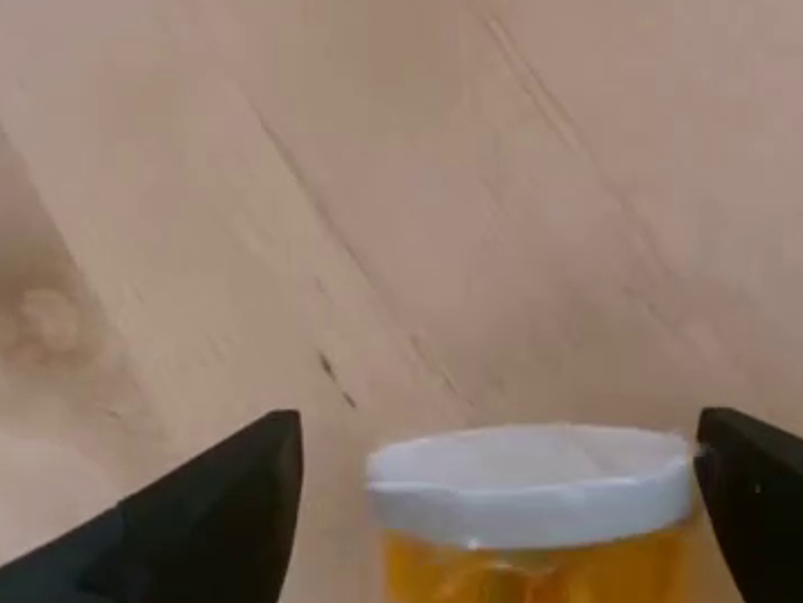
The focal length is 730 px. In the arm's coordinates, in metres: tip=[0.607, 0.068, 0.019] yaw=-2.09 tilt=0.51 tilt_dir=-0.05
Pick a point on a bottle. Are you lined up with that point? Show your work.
Bottle: at (534, 559)
Spot straight below the gripper: (511, 445)
Offset right in the picture ≈ 0.005 m
Offset up in the picture ≈ -0.013 m
Picture right, in the arm's axes = (cos(yaw), sin(yaw)) = (cos(-2.09), sin(-2.09)) = (-0.496, -0.868)
Picture up, in the arm's axes = (-sin(yaw), cos(yaw)) = (0.868, -0.496)
Move = offset right * picture right + offset up * picture up = 0.005 * (-0.496, -0.868) + (-0.013) * (0.868, -0.496) = (-0.014, 0.002) m
Goal = tip + move = (0.607, 0.068) + (-0.014, 0.002) = (0.593, 0.070) m
Length of the move = sqrt((-0.014)^2 + 0.002^2) = 0.014 m
Lined up (within 0.02 m)? 0.014 < 0.02, so yes
